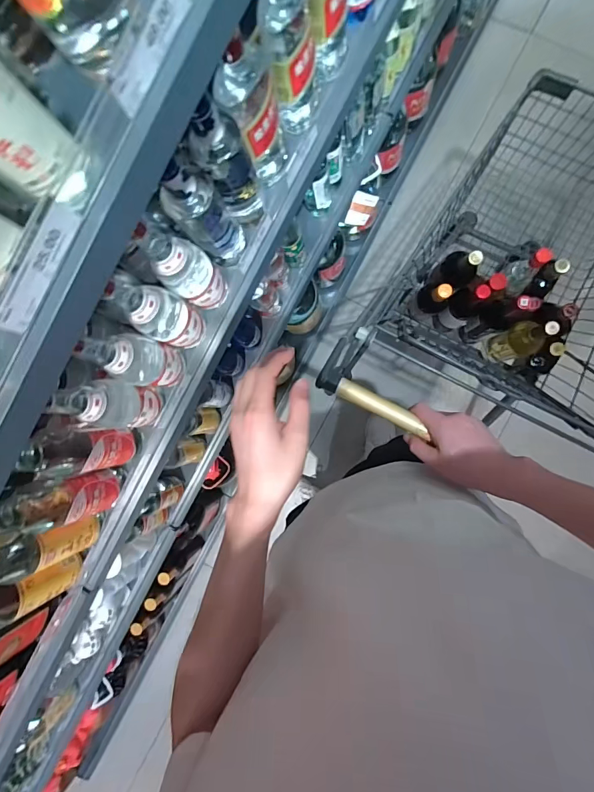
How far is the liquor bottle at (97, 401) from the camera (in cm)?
54.4
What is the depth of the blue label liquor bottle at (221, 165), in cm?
52.0
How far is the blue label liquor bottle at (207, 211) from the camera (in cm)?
52.4
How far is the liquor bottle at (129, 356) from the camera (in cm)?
55.5
